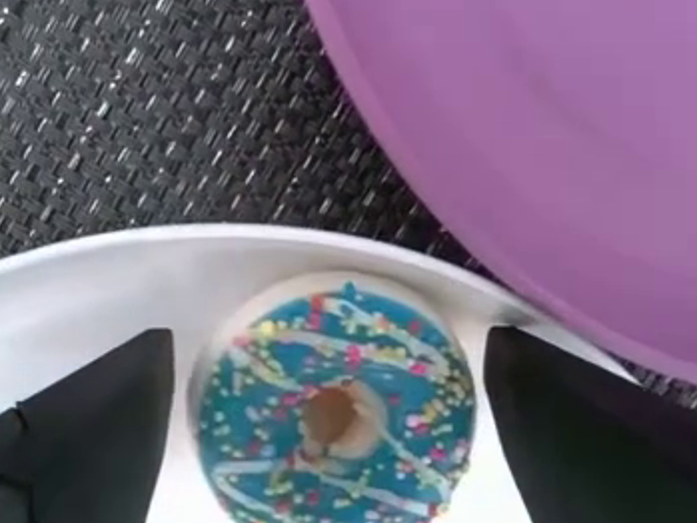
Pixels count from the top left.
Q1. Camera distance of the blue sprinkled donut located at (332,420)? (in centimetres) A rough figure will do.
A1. I'd estimate 10cm.

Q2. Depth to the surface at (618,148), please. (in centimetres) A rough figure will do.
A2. Looks like 12cm.

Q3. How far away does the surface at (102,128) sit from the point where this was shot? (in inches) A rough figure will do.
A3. Around 4in.

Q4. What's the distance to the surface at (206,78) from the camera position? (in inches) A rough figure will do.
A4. The depth is 4in.

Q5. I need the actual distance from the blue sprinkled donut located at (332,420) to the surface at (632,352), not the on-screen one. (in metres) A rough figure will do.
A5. My estimate is 0.05m.

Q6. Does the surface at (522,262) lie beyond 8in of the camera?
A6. no

